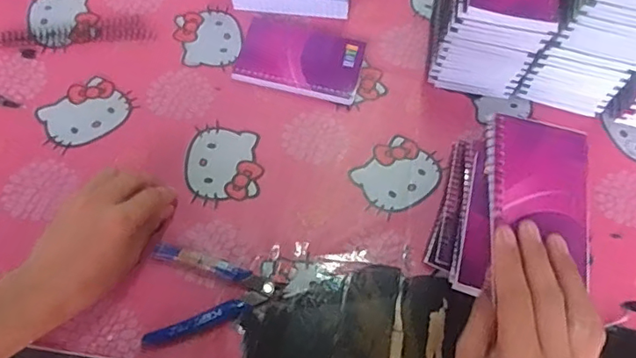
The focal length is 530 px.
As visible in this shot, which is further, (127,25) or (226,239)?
(127,25)

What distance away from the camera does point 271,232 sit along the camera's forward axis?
497mm

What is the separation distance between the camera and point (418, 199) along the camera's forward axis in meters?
0.52

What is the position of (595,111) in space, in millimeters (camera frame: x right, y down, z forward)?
(294, -71, 566)

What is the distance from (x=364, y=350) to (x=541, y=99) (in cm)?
32.5

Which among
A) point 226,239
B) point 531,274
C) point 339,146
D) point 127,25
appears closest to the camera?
point 531,274

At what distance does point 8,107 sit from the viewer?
54.0 cm

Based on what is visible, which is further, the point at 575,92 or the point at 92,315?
the point at 575,92

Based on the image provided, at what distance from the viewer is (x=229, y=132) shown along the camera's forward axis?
0.54 meters

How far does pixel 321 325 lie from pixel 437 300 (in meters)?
0.11

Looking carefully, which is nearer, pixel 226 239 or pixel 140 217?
pixel 140 217

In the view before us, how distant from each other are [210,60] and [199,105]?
61 mm

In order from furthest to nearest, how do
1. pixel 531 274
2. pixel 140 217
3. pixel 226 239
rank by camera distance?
1. pixel 226 239
2. pixel 140 217
3. pixel 531 274

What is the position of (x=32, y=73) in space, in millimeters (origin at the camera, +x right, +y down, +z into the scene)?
(-301, -111, 562)

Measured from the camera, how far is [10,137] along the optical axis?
20.63 inches

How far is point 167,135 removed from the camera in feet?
1.76

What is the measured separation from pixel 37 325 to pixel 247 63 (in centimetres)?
31.5

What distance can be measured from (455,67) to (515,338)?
314 mm

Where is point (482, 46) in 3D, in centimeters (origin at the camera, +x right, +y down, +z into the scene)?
(15.7, -12.6, 51.1)

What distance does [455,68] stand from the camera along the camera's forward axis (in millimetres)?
549

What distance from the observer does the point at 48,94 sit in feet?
1.81

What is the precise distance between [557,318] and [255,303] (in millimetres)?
247

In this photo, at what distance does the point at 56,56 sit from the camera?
1.883 ft
